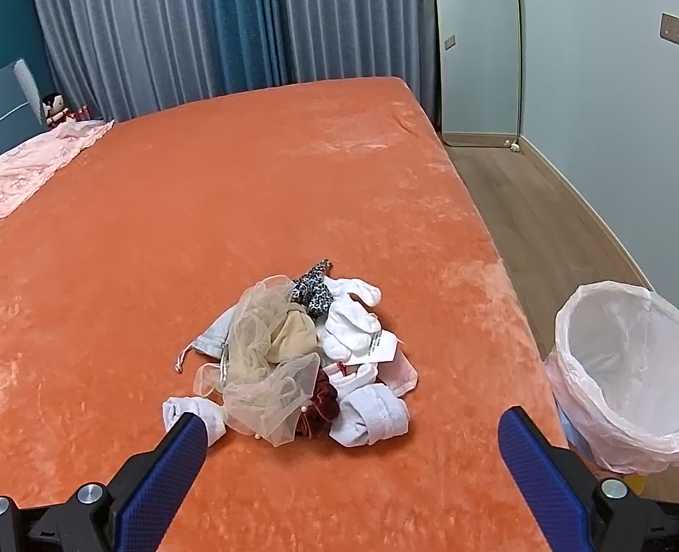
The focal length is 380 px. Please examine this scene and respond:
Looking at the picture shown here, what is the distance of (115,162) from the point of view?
3.561 feet

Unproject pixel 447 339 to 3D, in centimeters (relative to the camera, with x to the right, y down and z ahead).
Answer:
(12.2, 7.1, 41.1)

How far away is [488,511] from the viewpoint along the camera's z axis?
0.26 meters

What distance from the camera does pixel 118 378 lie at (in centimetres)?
41.3

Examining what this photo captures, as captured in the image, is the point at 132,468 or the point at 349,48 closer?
the point at 132,468

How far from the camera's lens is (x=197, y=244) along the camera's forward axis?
0.62 m

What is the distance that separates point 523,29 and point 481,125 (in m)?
0.68

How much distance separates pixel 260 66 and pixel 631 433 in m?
2.15

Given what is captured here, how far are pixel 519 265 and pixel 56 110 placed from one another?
8.858 feet

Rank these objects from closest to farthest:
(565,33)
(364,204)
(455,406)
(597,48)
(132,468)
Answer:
1. (132,468)
2. (455,406)
3. (364,204)
4. (597,48)
5. (565,33)

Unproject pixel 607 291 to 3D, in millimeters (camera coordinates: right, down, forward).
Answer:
(354, 15, 410)

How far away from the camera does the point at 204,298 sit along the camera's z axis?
51.2 centimetres

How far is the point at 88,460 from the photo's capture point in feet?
1.05

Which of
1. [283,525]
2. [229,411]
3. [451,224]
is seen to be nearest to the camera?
[283,525]

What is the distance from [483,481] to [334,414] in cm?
14.9

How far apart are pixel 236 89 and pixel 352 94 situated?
987 mm

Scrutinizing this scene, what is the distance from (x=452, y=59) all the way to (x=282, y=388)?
2.10 metres

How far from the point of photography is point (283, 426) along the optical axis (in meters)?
0.31

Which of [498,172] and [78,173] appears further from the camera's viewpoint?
[498,172]

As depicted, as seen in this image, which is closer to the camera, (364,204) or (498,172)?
(364,204)

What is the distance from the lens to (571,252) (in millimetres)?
1246

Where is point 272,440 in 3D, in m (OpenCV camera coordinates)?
(-0.060, 0.145, 0.310)

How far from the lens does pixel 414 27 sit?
1664mm
